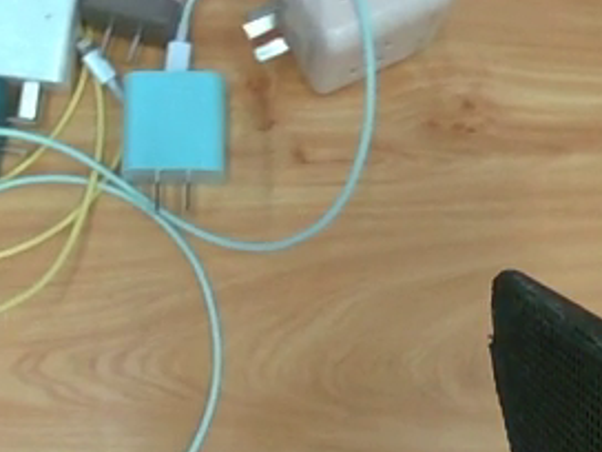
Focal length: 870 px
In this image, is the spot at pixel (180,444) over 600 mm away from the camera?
no
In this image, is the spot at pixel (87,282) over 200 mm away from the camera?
yes
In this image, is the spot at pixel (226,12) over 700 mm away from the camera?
no
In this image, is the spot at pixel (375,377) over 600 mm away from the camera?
no
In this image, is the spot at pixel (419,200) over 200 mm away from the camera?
yes
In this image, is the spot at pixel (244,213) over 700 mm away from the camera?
no
